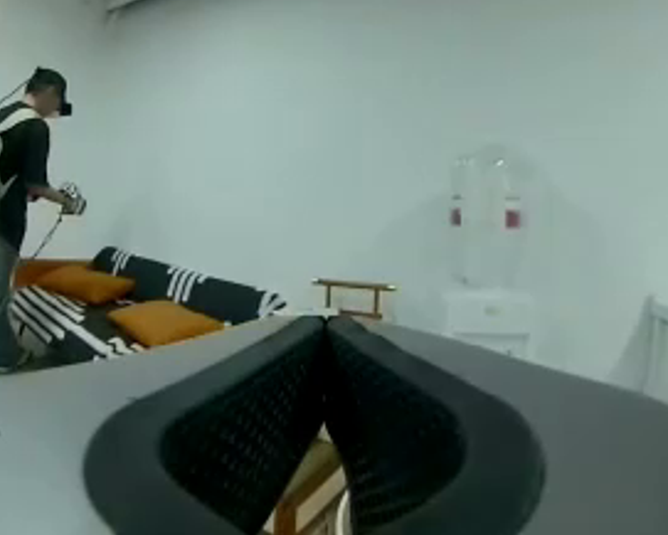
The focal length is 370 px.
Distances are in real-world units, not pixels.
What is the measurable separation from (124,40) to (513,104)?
309.6 centimetres

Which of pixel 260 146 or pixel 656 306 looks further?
pixel 260 146

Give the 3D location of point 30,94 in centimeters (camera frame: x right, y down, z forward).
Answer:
(-150.5, -72.7, 138.8)

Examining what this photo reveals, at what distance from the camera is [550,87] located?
4.341ft

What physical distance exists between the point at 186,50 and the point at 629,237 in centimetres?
279.2

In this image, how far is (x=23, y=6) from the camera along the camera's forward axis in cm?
189.5

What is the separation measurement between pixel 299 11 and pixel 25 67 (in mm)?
2279

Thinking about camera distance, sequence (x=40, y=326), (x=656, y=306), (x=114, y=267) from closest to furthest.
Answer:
(x=656, y=306), (x=40, y=326), (x=114, y=267)

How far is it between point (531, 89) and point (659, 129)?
56.4 centimetres

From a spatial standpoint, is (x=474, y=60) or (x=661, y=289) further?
(x=474, y=60)

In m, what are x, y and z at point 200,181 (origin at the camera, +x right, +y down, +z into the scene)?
(-0.814, -0.493, 2.167)

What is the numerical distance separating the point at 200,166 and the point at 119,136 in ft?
3.219

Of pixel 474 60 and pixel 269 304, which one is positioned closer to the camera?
pixel 474 60

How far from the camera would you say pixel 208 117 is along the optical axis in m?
2.123

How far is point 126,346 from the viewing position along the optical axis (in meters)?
1.613

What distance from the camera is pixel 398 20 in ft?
5.139

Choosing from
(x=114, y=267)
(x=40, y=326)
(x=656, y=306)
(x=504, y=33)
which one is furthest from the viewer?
(x=114, y=267)

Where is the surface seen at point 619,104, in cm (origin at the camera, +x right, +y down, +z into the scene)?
(119.0, -57.5, 121.9)

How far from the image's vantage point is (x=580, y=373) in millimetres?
1415

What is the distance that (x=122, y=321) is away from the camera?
5.697 ft

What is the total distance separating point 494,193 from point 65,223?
3.190 metres

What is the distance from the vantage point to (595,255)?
1.347m

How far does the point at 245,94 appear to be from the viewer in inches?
78.48
